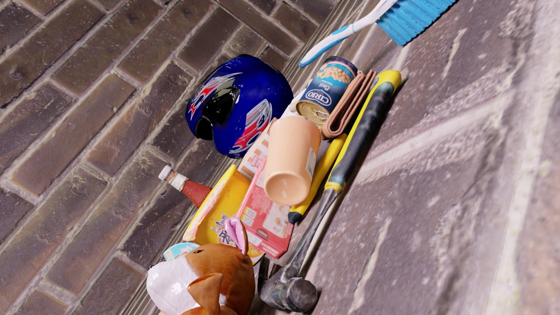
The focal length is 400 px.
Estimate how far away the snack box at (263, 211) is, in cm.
56.9
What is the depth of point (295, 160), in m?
0.518
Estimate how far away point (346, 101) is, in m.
0.584
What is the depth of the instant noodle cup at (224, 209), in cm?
62.3
